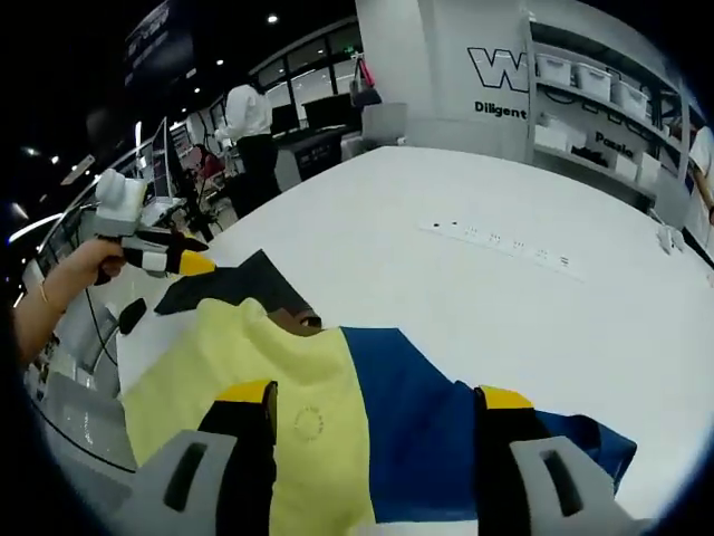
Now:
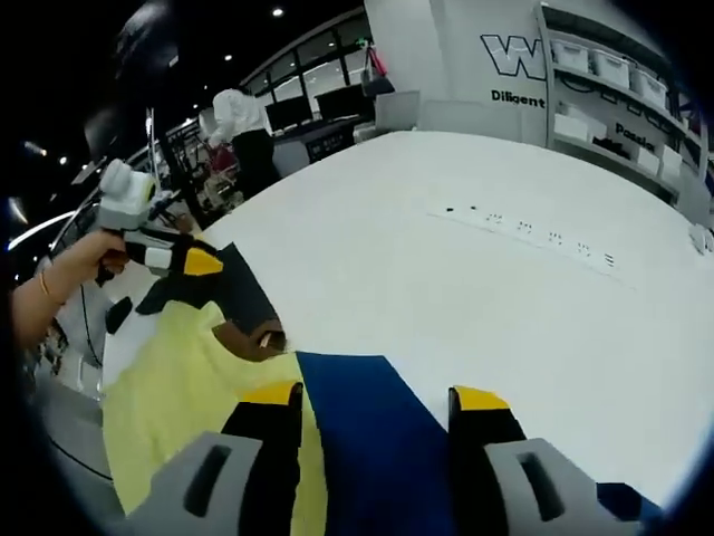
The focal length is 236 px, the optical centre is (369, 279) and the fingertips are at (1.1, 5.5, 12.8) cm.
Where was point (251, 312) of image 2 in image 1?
[288, 303]
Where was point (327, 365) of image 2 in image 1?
[365, 337]
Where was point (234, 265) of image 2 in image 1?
[264, 268]
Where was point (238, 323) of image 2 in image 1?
[287, 310]
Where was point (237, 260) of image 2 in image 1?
[266, 264]
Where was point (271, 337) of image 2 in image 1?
[309, 322]
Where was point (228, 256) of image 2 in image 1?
[257, 261]
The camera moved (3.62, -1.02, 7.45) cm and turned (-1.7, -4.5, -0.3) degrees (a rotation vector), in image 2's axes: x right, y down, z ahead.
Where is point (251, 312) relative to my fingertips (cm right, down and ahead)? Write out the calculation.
Same point in image 1: (288, 303)
Lens distortion: too large to triangulate
Depth by eye ≈ 20.9 cm
Right of the camera ≈ -11.6 cm
Down from the camera ≈ 3.2 cm
Offset = (right, down, depth) - fingertips = (-11.6, 3.2, 20.9) - (1.1, 5.5, 12.8) = (-12.7, -2.3, 8.1) cm
Between the fingers? no
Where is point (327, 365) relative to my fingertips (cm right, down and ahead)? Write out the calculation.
Same point in image 1: (365, 337)
Lens distortion: small
With the camera's turn undone = (365, 337) rotated by (1.7, 4.5, 0.3) degrees = (383, 330)
Shift in x = 383 - 327 = 56 px
Pixels from centre = 383 - 369 = 14 px
Depth = (focal length · move right - pixels from centre · move ahead) / shift = (236 · 3.62 - 14 · 7.45) / 56 = (854.32 - 104.3) / 56 = 750.02 / 56 = 13.4 cm
Right of the camera ≈ -2.6 cm
Down from the camera ≈ 5.2 cm
Offset = (right, down, depth) - fingertips = (-2.6, 5.2, 13.4) - (1.1, 5.5, 12.8) = (-3.7, -0.3, 0.6) cm
Between the fingers? maybe
